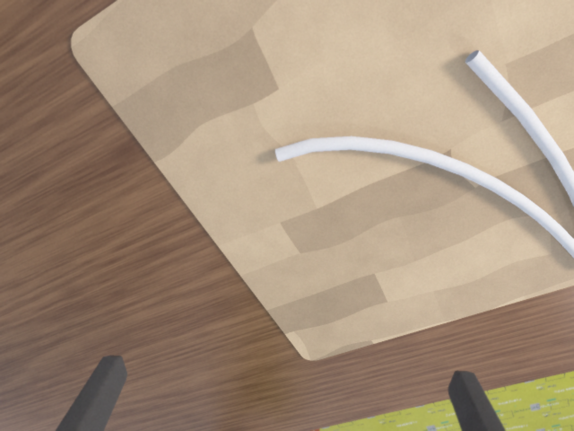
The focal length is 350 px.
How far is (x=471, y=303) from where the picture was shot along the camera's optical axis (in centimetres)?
22.2

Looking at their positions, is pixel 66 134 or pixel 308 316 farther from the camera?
pixel 308 316

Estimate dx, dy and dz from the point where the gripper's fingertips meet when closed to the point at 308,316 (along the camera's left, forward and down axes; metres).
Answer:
(-0.014, 0.115, 0.014)

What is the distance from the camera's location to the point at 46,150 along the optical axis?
176 millimetres

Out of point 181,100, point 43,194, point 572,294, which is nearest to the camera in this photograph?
point 181,100

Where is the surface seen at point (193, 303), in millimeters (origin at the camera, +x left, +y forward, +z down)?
(61, 231, 57)

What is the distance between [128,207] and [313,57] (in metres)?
0.123

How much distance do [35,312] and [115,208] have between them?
11.3 cm

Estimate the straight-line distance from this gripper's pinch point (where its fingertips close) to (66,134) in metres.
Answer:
0.150

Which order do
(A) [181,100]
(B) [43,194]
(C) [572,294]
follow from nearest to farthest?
(A) [181,100] → (B) [43,194] → (C) [572,294]

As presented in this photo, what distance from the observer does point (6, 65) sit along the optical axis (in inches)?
6.12

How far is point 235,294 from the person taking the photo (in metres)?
0.225

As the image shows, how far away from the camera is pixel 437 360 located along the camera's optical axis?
0.837ft

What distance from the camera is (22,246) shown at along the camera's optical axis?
0.209 metres

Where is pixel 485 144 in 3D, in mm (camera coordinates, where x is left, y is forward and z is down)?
(-94, 167, -34)

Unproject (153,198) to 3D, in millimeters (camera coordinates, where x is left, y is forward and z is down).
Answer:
(71, 190, -9)

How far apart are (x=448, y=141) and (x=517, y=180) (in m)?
0.043

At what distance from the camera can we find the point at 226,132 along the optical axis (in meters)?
0.168

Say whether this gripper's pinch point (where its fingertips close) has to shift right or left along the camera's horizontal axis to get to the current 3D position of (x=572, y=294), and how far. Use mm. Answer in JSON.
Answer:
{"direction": "right", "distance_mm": 176}

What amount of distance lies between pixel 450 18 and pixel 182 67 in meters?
0.111

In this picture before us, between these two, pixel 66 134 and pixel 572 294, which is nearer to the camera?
pixel 66 134

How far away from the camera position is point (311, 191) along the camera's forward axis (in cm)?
18.3

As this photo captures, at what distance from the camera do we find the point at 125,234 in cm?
20.3

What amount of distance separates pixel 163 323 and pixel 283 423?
14.7cm

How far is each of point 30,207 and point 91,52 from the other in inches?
3.83

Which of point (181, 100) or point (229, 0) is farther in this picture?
point (181, 100)
